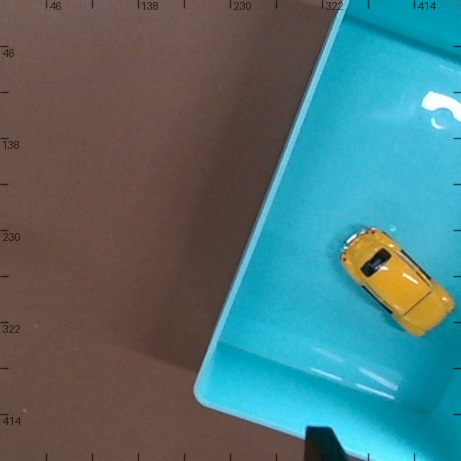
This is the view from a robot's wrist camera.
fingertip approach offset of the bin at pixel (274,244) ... 30.8 centimeters
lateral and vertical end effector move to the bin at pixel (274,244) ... right by 9.0 centimeters, up by 2.6 centimeters
